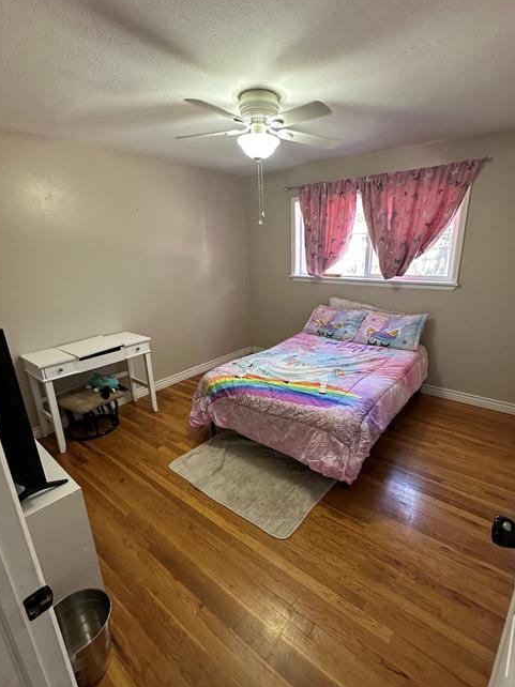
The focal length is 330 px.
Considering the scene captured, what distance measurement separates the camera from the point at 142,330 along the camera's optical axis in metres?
3.57

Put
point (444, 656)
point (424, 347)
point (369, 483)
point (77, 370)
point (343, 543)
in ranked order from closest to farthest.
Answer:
point (444, 656), point (343, 543), point (369, 483), point (77, 370), point (424, 347)

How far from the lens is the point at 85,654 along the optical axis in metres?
1.22

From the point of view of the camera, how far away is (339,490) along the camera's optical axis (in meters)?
2.15

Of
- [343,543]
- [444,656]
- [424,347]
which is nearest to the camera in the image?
[444,656]

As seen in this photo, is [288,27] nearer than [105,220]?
Yes

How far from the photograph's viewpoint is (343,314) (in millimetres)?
3573

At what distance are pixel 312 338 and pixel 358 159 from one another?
6.13ft

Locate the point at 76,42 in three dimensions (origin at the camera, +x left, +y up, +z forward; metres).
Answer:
(0.77, 1.30, 1.49)

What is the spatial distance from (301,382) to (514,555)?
153 cm

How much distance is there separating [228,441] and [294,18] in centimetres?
255

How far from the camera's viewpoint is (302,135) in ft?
6.86

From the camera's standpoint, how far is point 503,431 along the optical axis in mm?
2647

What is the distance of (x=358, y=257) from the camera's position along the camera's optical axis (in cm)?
365

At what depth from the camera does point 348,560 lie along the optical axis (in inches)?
66.4

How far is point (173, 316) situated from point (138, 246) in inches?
32.5

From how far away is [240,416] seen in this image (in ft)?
8.17

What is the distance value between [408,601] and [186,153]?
3679 millimetres

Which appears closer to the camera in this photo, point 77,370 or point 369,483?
point 369,483

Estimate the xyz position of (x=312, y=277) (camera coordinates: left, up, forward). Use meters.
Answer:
(-0.66, 0.79, 3.95)

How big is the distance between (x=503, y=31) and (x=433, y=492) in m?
2.38

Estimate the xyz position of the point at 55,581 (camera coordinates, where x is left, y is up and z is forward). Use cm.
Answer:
(79, -93, 135)

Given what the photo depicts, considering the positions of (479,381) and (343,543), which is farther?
(479,381)
